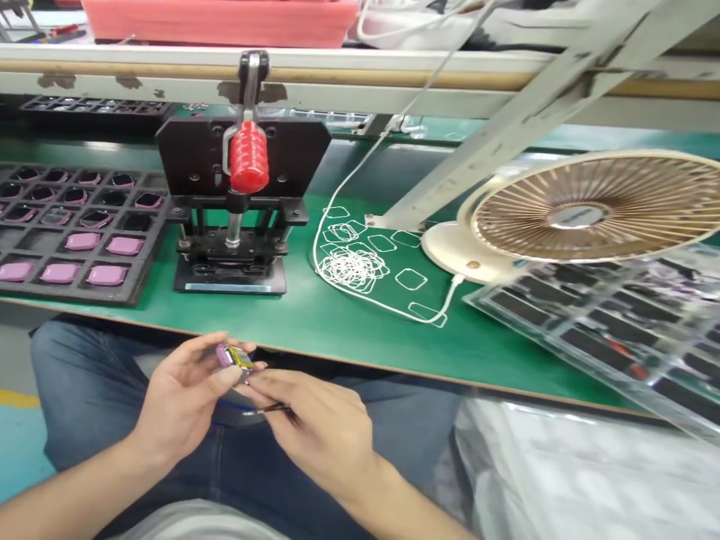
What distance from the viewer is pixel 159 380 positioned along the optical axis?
181 mm

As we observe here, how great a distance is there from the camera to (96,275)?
0.649 feet

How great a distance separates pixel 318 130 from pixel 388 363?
0.347 meters

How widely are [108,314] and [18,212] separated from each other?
0.304 metres

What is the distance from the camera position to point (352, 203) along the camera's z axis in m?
0.556

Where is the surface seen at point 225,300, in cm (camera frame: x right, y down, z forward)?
(-16.5, 5.9, 30.4)

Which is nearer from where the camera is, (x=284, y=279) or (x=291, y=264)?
(x=284, y=279)

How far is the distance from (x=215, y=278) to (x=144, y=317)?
0.407ft

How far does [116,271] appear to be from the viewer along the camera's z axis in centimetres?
21.7

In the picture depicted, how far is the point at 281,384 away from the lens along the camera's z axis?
214 millimetres

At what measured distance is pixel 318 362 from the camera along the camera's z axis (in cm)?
58.4

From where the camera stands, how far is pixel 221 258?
0.277 meters

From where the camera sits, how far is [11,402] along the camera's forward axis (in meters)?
0.345

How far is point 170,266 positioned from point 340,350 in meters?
0.284

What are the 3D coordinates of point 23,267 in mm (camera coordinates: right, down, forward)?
(-416, 0, 149)

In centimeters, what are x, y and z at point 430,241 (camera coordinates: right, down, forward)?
(10.0, -6.2, 51.0)

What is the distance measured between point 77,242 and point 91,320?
0.946 ft

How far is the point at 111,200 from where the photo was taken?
26.8 centimetres

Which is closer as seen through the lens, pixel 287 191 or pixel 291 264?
pixel 287 191

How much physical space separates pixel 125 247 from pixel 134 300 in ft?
0.358
